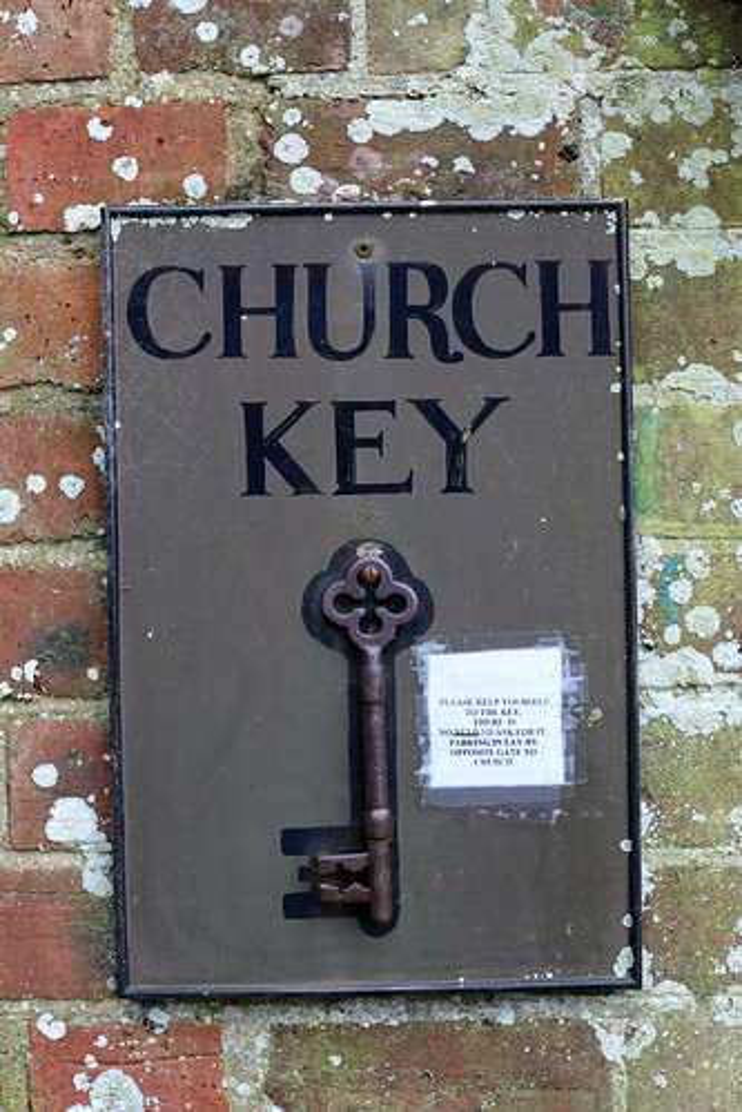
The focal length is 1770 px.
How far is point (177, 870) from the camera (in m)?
1.03
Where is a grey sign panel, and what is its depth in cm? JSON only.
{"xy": [373, 598], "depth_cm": 103.5}
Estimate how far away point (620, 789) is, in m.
1.04
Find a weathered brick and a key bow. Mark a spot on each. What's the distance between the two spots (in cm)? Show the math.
Weathered brick: pixel (408, 159), depth ≈ 105.4 cm
Key bow: pixel (373, 600), depth ≈ 103.6 cm
Offset in the image plane ≈ 26.4 cm
Depth offset = 105.4 - 103.6 = 1.8 cm
Distance = √(offset in the image plane² + depth offset²) = √(26.4² + 1.8²) = 26.5 cm
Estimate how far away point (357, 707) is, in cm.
103.2
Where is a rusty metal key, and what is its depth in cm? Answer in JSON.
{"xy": [368, 636], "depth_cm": 103.0}
